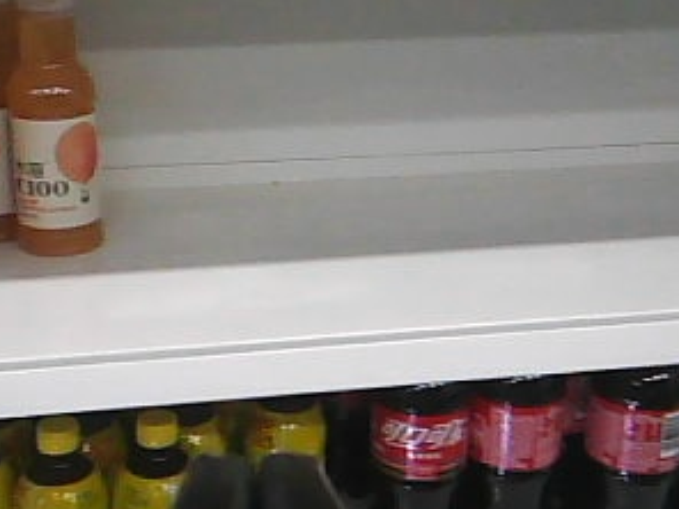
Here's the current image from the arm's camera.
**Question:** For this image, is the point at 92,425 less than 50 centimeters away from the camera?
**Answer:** no

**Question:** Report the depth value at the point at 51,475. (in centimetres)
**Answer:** About 77.0 centimeters.

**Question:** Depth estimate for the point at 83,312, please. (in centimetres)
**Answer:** Around 73.4 centimeters.

